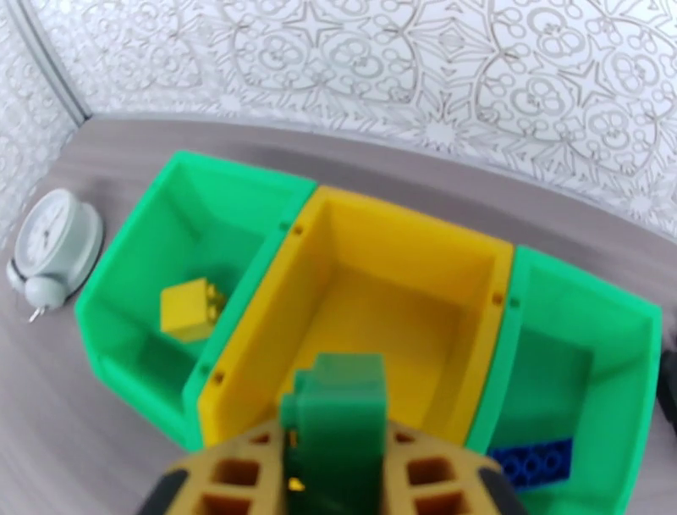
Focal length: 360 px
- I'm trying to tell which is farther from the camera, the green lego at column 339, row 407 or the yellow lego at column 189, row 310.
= yellow lego
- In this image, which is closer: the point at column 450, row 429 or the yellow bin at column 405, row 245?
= point at column 450, row 429
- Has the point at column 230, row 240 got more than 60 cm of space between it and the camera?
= No
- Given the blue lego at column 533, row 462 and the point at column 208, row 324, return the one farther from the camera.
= point at column 208, row 324
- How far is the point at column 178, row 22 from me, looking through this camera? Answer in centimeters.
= 28.3
